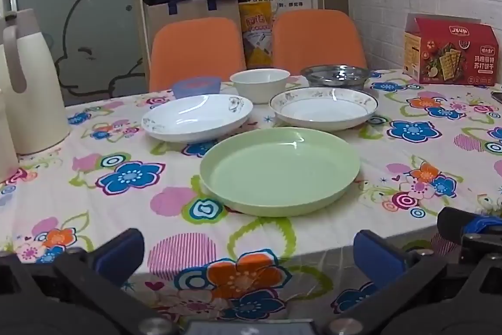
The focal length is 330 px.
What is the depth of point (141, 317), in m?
0.062
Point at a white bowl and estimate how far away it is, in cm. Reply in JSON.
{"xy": [260, 84], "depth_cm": 57.1}
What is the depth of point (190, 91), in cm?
58.7
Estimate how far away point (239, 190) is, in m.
0.352
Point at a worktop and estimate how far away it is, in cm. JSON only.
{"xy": [24, 207], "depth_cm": 33.8}
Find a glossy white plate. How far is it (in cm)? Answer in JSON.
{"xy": [197, 117], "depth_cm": 55.7}
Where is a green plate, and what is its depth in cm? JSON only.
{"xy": [280, 170], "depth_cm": 38.3}
